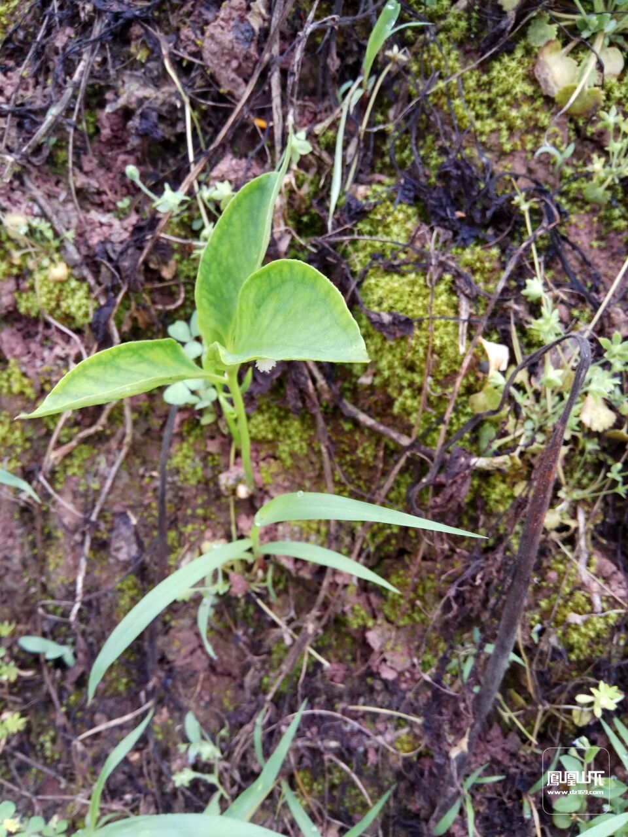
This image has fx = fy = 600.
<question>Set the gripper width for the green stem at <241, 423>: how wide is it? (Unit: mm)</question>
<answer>2 mm.</answer>
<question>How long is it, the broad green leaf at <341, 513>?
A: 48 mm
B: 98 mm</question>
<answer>A</answer>
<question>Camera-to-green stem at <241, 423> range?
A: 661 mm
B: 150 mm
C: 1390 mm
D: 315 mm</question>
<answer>B</answer>
